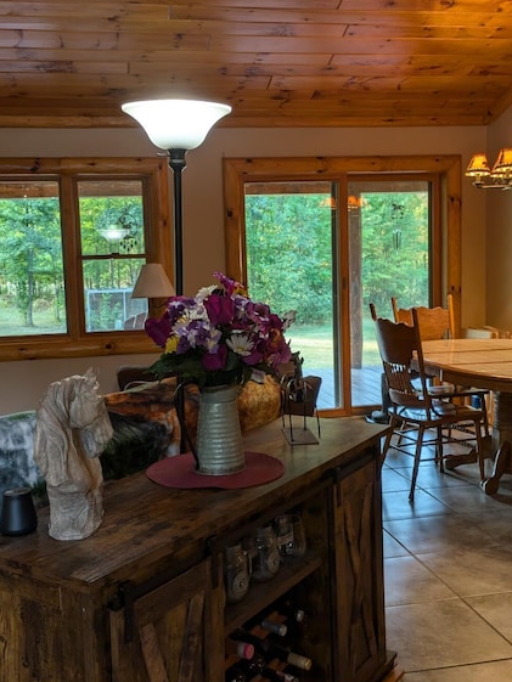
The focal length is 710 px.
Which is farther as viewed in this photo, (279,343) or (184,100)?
(184,100)

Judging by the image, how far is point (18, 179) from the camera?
17.1 ft

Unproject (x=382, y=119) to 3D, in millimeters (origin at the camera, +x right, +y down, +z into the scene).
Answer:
(986, -1728, 5573)

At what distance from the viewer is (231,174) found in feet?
17.7

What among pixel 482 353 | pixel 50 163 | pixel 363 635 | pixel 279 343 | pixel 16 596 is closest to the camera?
pixel 16 596

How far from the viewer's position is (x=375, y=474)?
2155mm

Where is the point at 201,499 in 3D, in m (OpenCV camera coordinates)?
(-0.12, 0.35, 1.60)

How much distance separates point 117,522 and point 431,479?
3.14 m

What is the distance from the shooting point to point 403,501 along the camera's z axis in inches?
153

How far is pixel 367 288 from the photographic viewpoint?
19.1ft

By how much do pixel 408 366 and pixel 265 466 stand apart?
7.77 feet

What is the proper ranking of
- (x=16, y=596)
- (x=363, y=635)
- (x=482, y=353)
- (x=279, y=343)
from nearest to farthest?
(x=16, y=596) → (x=279, y=343) → (x=363, y=635) → (x=482, y=353)

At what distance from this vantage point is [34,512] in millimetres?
1420

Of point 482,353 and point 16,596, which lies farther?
point 482,353

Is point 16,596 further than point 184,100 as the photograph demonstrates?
No

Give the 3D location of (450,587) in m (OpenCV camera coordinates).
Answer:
(0.77, 0.98, 2.85)

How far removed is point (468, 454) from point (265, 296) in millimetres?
2000

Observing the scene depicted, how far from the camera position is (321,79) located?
197 inches

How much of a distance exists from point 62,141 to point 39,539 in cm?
431

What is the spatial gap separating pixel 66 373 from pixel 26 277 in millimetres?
773

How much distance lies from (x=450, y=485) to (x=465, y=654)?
5.97 feet

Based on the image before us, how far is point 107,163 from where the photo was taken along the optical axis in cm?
521

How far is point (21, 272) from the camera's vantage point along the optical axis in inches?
208
